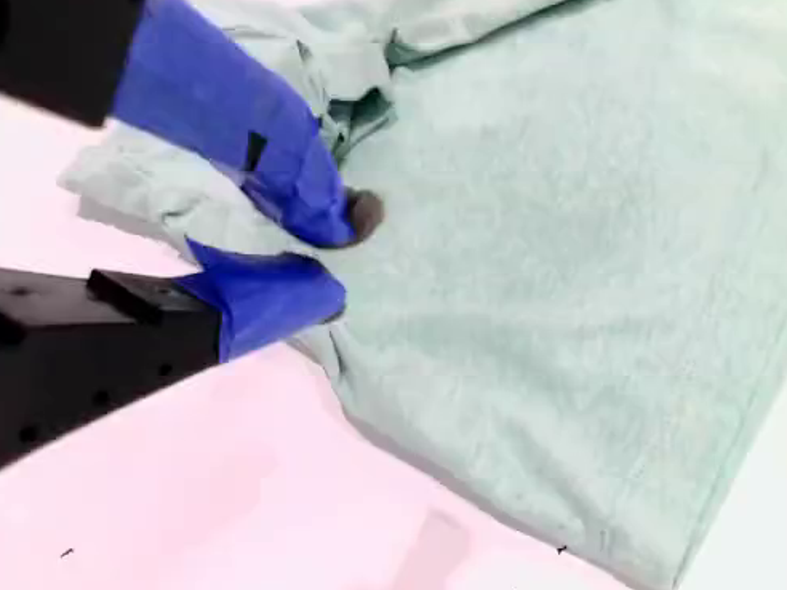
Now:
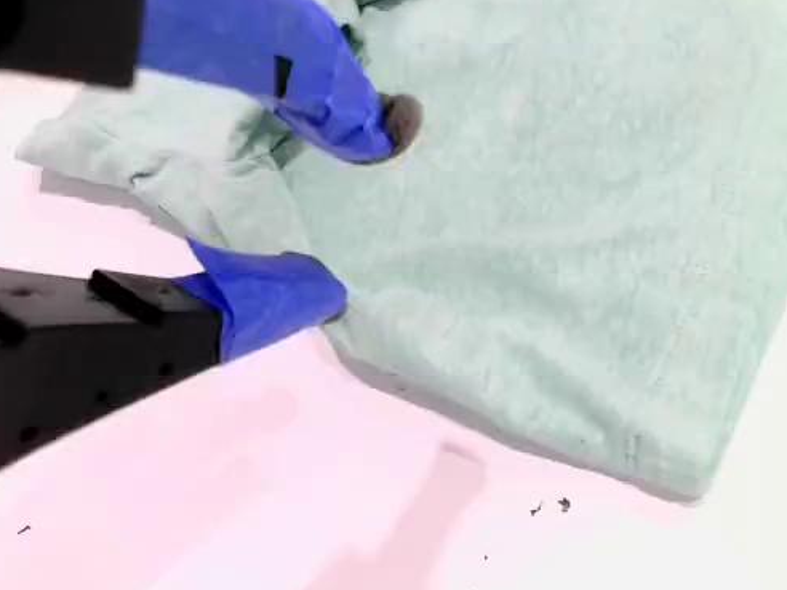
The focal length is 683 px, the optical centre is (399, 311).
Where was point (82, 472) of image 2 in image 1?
[116, 493]
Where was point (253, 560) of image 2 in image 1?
[276, 588]
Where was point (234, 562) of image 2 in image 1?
[258, 588]
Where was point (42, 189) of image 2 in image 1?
[80, 215]
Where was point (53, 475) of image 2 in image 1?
[89, 495]
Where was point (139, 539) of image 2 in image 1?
[169, 561]
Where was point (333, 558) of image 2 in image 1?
out of view
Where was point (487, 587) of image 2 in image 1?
out of view
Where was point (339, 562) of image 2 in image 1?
out of view
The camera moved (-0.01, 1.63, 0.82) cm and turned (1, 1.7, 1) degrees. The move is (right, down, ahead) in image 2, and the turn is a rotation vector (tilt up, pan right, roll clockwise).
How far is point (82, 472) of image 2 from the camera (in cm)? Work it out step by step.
Match in image 1: (116, 493)
Lens distortion: too large to triangulate
Depth ~ 21.4 cm
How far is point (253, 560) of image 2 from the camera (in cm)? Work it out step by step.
Match in image 1: (276, 588)
Lens distortion: too large to triangulate
Depth ~ 17.7 cm
